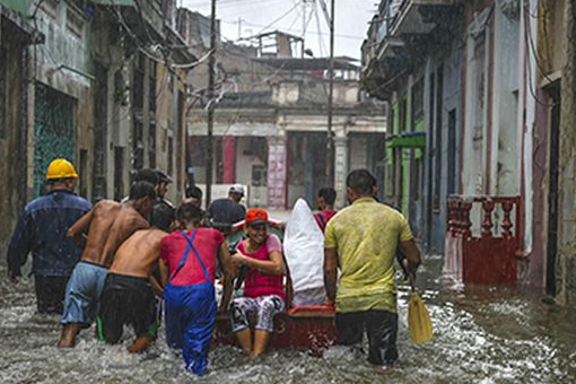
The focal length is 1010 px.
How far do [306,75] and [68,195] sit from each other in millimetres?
46507

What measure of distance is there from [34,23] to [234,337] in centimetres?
1142

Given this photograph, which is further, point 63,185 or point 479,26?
point 479,26

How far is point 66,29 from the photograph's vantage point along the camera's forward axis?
20599 millimetres

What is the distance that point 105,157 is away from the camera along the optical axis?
81.5 ft

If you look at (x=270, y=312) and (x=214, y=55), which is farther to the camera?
(x=214, y=55)

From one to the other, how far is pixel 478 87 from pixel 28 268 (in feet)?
27.2

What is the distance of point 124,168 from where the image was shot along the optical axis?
2688 centimetres

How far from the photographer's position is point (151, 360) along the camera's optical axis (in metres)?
7.30

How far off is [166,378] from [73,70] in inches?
602

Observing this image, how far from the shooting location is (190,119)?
4947cm

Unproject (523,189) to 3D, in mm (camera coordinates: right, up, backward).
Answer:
(3321, 37, -14287)

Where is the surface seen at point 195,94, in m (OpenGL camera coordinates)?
(-3.52, 3.73, -38.64)

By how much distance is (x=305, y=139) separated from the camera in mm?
50582

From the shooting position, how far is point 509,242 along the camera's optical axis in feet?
45.4

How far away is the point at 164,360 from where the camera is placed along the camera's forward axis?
23.9ft

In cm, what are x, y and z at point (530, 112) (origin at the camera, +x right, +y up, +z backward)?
(334, 110, -1403)

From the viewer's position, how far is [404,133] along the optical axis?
25.1 meters

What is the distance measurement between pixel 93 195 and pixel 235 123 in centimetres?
2502

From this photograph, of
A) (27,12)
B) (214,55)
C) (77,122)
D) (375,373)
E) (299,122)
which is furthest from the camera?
(299,122)

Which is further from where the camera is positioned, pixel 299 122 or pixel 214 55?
pixel 299 122

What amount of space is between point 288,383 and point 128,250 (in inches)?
67.0

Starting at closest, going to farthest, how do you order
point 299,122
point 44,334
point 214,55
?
point 44,334 < point 214,55 < point 299,122
